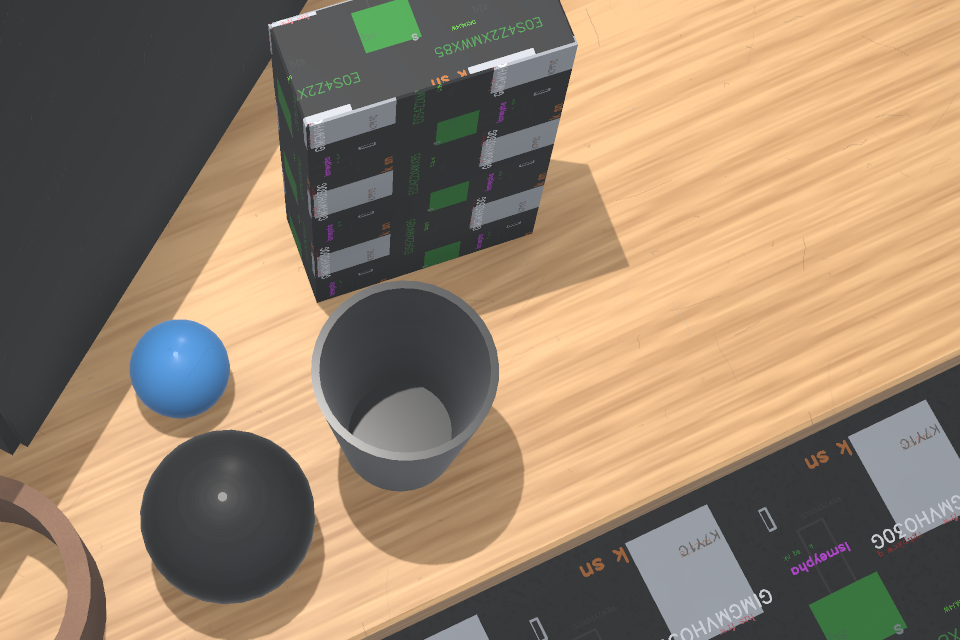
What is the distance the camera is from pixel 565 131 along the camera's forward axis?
0.839 m

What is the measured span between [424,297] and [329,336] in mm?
39

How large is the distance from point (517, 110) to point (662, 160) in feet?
0.537

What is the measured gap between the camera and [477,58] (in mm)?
647

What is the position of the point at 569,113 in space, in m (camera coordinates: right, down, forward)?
(0.039, -0.090, 0.841)

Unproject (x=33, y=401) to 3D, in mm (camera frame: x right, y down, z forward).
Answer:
(-175, 32, 758)

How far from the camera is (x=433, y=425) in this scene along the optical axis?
790mm

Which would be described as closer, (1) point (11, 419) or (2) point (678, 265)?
(1) point (11, 419)

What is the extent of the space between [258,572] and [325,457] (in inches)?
3.15

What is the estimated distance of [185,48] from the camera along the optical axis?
722mm

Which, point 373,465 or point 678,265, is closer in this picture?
point 373,465

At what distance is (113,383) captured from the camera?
791 millimetres

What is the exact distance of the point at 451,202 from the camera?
29.57 inches

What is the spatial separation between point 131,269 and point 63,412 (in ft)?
0.213

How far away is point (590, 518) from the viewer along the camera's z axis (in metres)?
0.785

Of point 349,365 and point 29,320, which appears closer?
point 29,320

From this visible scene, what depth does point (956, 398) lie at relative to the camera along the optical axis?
1504 millimetres

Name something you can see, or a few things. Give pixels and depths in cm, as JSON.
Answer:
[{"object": "ball", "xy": [179, 368], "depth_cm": 75.4}]
